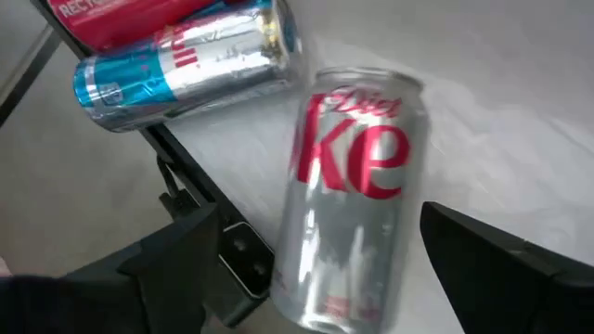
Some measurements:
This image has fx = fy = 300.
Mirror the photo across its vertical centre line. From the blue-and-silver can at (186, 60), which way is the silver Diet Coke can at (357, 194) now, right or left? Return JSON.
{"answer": "left"}
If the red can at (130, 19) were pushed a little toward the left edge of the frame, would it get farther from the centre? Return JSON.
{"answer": "yes"}
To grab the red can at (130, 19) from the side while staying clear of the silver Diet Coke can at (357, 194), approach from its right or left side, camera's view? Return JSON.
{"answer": "left"}
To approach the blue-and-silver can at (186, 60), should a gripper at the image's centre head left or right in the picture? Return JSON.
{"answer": "left"}
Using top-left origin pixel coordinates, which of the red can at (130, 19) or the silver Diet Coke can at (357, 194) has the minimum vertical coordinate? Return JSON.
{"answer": "the red can"}
